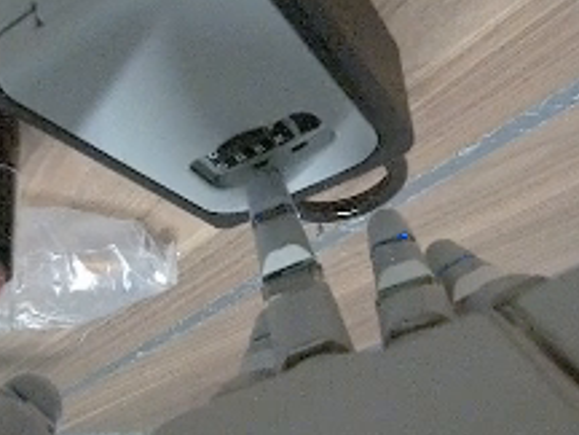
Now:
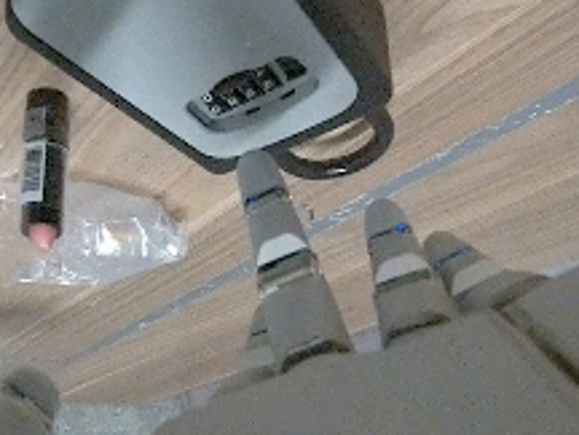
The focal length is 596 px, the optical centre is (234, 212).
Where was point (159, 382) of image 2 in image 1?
[164, 408]
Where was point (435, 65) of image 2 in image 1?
[466, 40]
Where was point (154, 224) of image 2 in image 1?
[136, 250]
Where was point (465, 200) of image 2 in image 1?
[493, 199]
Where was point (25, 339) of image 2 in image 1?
[13, 377]
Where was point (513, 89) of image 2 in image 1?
[557, 65]
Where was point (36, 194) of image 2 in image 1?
out of view
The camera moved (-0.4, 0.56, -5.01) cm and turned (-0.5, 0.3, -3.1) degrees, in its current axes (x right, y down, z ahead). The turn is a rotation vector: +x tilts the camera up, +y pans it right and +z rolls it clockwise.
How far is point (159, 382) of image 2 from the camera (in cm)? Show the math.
In image 1: (164, 408)
Lens distortion: small, but non-square pixels can throw off triangulation
Depth ≈ 83.6 cm
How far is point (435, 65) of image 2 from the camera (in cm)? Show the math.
In image 1: (466, 40)
Lens distortion: small, but non-square pixels can throw off triangulation
Depth ≈ 27.4 cm
